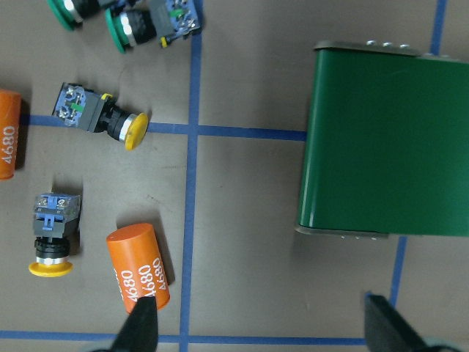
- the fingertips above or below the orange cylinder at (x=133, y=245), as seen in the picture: below
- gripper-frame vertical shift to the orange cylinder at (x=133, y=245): 2.3 centimeters down
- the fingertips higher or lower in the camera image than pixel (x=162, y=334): higher
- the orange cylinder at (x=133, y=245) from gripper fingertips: 19.2 centimeters
